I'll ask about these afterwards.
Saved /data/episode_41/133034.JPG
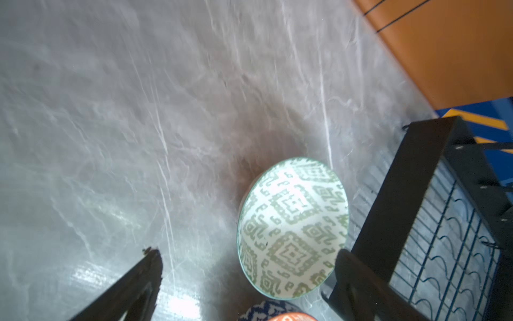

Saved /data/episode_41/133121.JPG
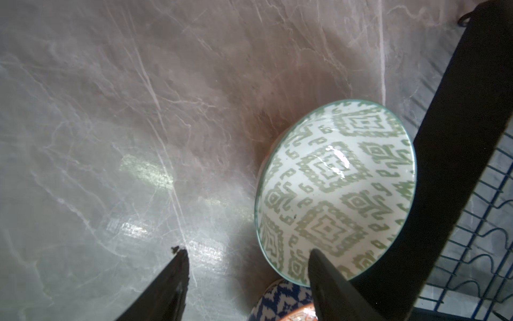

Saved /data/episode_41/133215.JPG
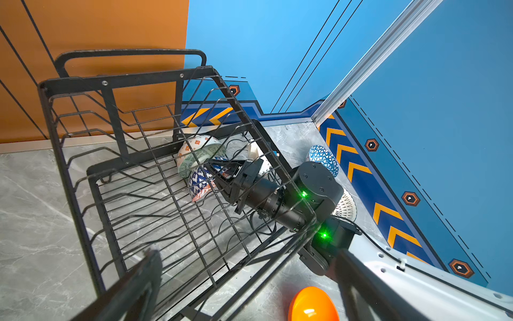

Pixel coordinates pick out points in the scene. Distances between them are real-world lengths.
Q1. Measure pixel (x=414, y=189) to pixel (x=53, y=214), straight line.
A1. Approximately 90.8 centimetres.

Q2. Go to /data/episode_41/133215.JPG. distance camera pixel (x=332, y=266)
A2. Approximately 25.5 centimetres.

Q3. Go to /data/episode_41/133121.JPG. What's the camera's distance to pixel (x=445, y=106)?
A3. Approximately 14.7 centimetres.

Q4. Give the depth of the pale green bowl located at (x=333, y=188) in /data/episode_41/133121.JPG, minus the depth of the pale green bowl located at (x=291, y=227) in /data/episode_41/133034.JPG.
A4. -4.6 centimetres.

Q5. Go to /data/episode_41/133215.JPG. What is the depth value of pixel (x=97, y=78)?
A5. Approximately 20.9 centimetres.

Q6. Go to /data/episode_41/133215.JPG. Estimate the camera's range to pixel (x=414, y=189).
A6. Approximately 56.8 centimetres.

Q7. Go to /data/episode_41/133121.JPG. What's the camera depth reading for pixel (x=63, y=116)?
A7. Approximately 11.8 centimetres.

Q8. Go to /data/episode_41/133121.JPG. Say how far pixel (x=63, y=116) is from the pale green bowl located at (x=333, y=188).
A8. Approximately 21.1 centimetres.

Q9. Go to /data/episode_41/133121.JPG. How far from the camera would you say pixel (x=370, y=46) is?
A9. Approximately 15.9 centimetres.

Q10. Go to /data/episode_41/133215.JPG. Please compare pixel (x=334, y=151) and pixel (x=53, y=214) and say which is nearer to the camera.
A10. Pixel (x=53, y=214).

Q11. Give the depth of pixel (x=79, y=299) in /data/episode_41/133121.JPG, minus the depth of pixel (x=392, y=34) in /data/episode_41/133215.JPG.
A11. -39.3 centimetres.

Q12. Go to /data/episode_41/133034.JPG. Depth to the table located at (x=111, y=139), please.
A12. Approximately 15.7 centimetres.

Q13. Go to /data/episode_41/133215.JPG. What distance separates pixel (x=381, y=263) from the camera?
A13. Approximately 23.0 centimetres.

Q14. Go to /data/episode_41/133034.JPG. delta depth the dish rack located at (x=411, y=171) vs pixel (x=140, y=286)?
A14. Approximately 16.5 centimetres.

